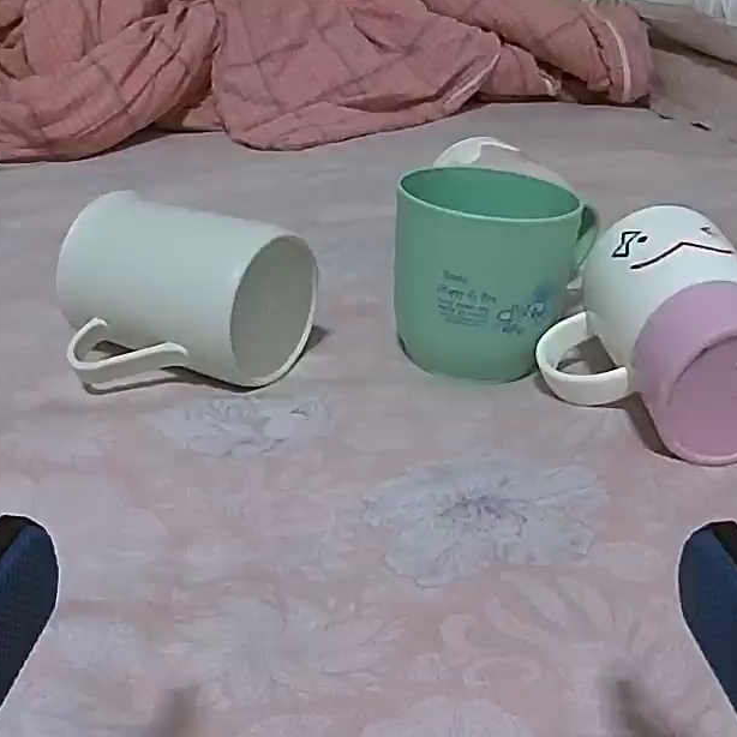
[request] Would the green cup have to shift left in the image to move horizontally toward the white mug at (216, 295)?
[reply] yes
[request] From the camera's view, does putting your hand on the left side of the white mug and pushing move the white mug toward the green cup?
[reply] yes
